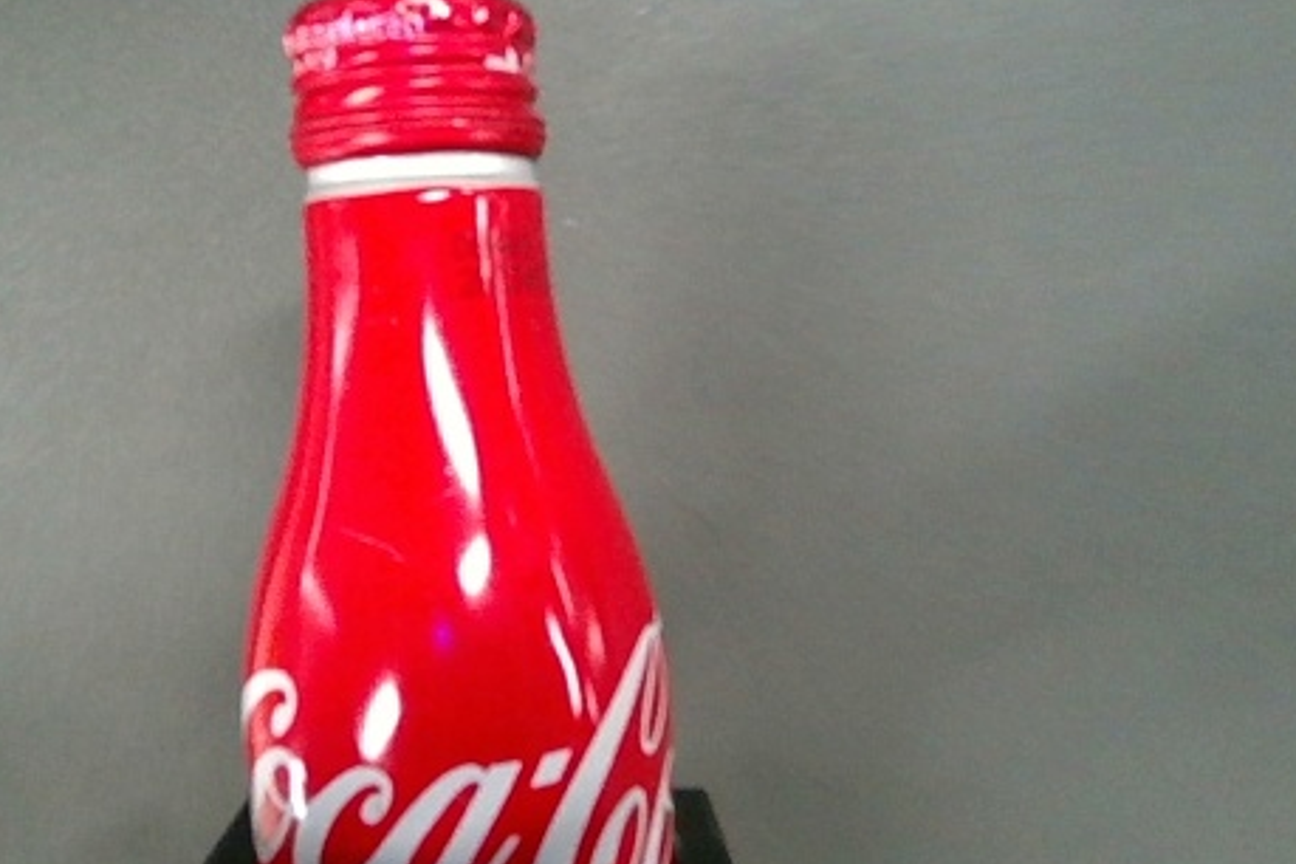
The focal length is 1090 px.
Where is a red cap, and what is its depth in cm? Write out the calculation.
Location: (405, 63)
Opposite edges: (296, 76), (533, 66)
Span in pixels = √((533 - 296)² + (76 - 66)²) = 237 px
Real span ≈ 2.5 cm
Depth = focal length × real span / span in pixels = 1090 × 2.5 / 237 = 11.5 cm
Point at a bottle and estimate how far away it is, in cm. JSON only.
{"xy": [456, 712], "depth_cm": 11.1}
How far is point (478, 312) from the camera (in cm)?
11.4
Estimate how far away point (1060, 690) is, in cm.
23.7
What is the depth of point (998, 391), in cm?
22.6
